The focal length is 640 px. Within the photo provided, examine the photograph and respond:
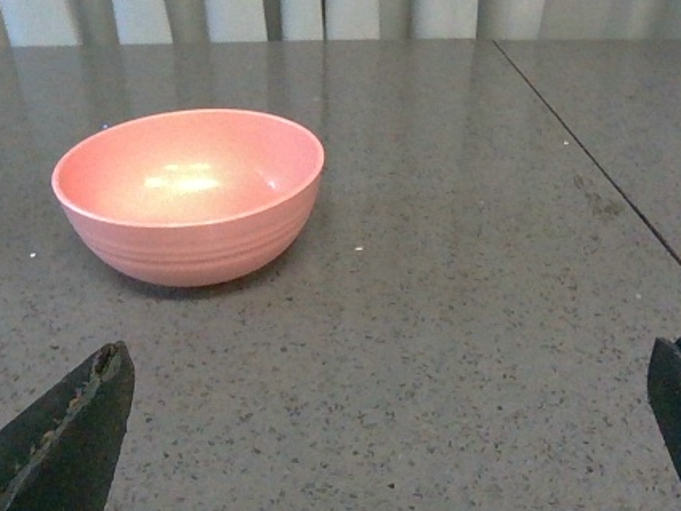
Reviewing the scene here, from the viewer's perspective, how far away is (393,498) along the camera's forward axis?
22.9 centimetres

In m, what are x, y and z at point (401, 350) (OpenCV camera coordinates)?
(0.027, 0.042, 0.291)

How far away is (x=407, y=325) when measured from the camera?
1.000 ft

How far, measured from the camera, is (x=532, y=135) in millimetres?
491

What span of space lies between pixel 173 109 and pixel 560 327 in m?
0.374

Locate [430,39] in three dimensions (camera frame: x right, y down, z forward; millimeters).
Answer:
(104, -251, 729)

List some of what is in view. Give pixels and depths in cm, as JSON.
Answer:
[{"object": "bowl", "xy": [193, 196], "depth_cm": 38.4}]

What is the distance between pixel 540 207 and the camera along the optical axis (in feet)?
1.307

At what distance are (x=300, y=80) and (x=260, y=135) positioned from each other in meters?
0.242

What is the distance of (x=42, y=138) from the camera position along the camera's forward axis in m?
0.486

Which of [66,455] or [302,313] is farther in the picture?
[302,313]

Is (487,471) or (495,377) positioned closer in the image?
(487,471)

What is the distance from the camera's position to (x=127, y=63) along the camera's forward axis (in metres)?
0.641

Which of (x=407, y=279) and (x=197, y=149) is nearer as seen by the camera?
(x=407, y=279)

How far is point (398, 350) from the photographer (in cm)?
29.1

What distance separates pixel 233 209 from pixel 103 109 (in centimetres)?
23.1

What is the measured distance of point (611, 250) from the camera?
0.360m

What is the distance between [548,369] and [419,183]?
17.7 cm
